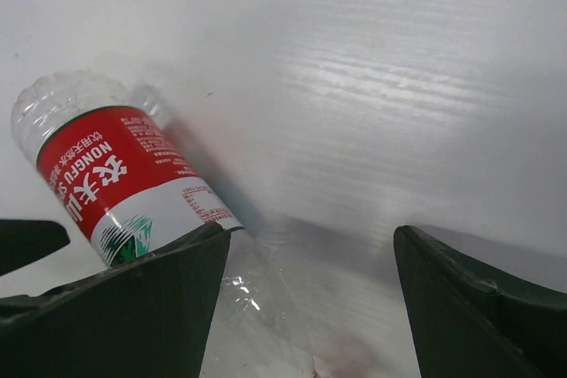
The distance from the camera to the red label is 16.1 cm.
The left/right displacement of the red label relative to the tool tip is 9.7 cm left.
